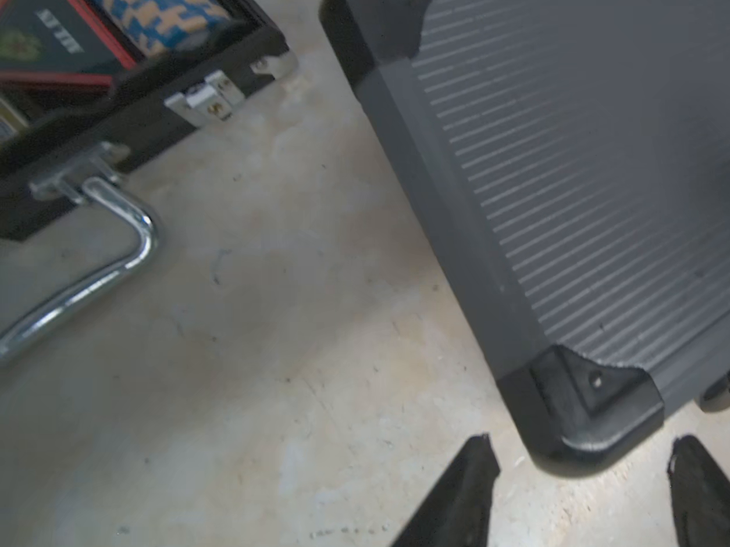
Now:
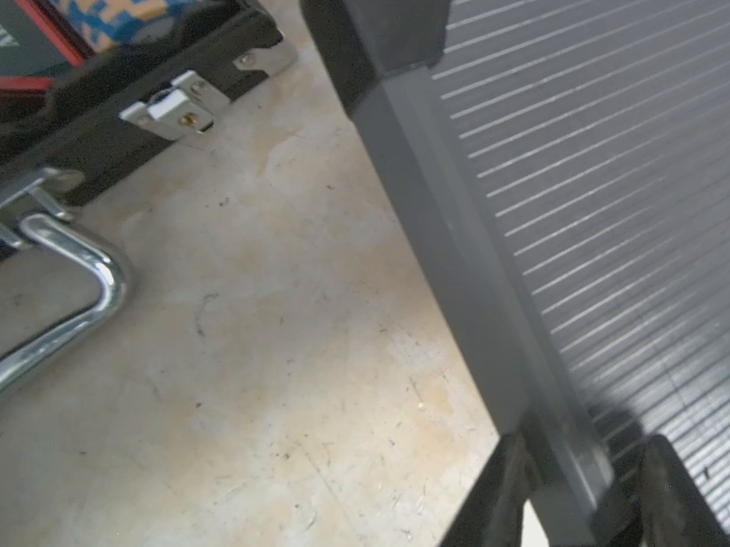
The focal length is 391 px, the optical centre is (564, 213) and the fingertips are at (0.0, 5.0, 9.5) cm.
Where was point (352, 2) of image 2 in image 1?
[358, 16]
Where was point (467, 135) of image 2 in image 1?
[436, 102]
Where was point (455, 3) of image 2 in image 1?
[427, 18]
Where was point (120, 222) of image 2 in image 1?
[151, 192]
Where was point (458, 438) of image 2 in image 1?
[430, 367]
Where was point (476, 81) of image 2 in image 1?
[441, 68]
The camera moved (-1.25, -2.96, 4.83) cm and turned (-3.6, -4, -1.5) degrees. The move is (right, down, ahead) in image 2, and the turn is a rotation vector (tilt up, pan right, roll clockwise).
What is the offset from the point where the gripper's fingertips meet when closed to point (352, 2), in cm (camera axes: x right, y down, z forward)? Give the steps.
Match in image 1: (358, 16)
Lens distortion: small
With the camera's turn undone = (358, 16) rotated by (3.6, 4, 1.5) degrees = (391, -14)
Disparity in x = 391 - 352 = 39 px
Pixels from centre = 391 - 564 = -173 px
Depth = (focal length × move right - pixels from centre × move ahead) / disparity = (391 × (-1.25) - (-173) × 4.83) / 39 = (-488.75 - (-835.59)) / 39 = 346.84 / 39 = 8.9 cm
Right of the camera ≈ -4.8 cm
Down from the camera ≈ -4.5 cm
Offset = (right, down, depth) - fingertips = (-4.8, -4.5, 8.9) - (0.0, 5.0, 9.5) = (-4.8, -9.5, -0.6) cm
Between the fingers? no
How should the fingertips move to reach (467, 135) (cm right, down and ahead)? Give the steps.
Match in image 1: (436, 102)
Lens distortion: small, but non-square pixels can throw off triangulation
Estimated depth ≈ 9.0 cm
Right of the camera = (x - centre x) × depth / focal length = (467 - 564) × 9.0 / 391 = -2.2 cm
Down from the camera = (y - centre y) × depth / focal length = (135 - 213) × 9.0 / 391 = -1.8 cm
Offset = (right, down, depth) - fingertips = (-2.2, -1.8, 9.0) - (0.0, 5.0, 9.5) = (-2.2, -6.8, -0.5) cm
Between the fingers? no
